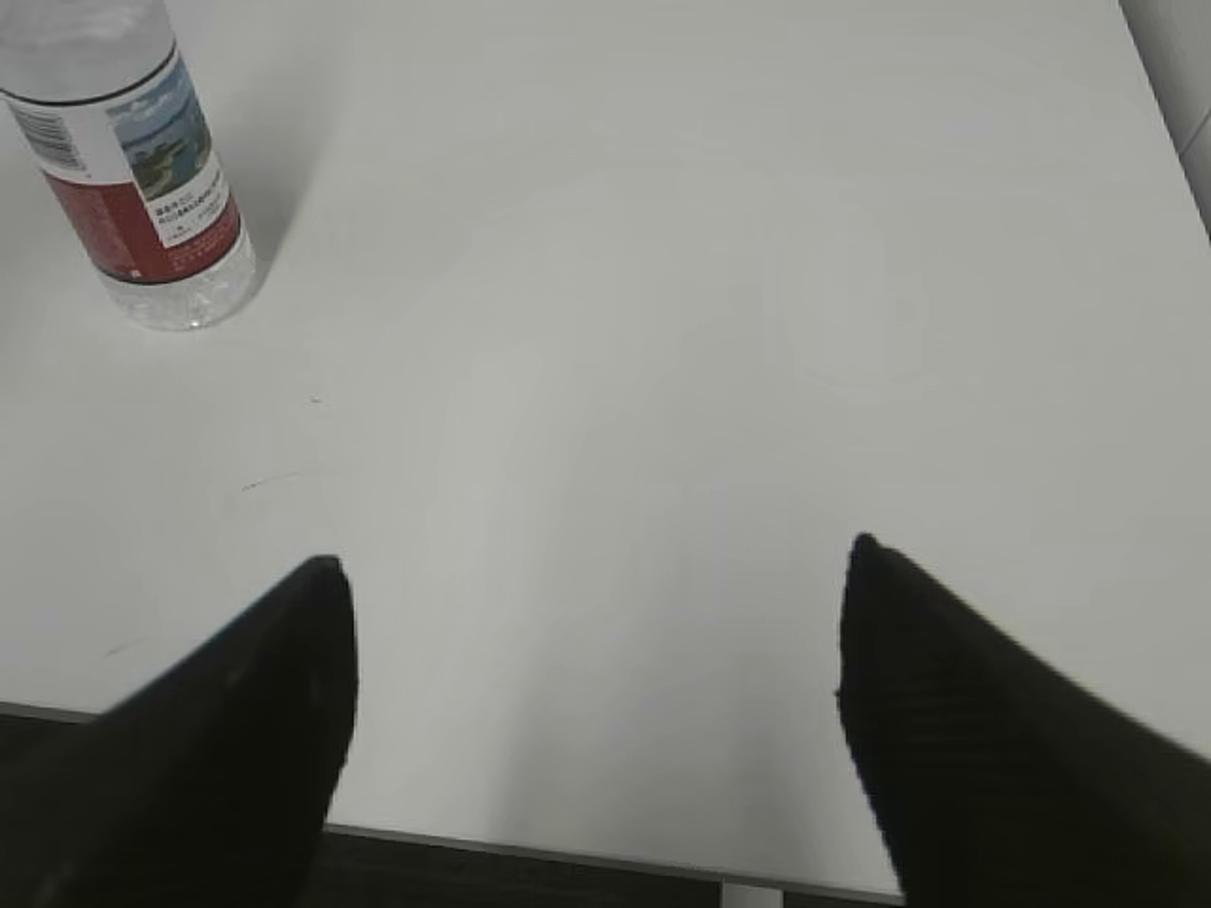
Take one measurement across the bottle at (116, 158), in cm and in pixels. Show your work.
True size ≈ 6.3 cm
Edges: (47, 184), (207, 125)
Size in pixels = √((207 − 47)² + (184 − 125)²) = 171 px
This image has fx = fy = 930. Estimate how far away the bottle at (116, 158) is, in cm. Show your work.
Distance from the camera = focal length × true size / size in pixels = 930 × 6.3 / 171 = 34.3 cm
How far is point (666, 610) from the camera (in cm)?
35.8
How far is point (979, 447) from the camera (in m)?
0.411
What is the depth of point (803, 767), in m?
0.327
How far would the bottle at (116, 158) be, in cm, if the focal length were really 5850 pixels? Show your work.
Distance from the camera = focal length × true size / size in pixels = 5850 × 6.3 / 171 = 215.5 cm
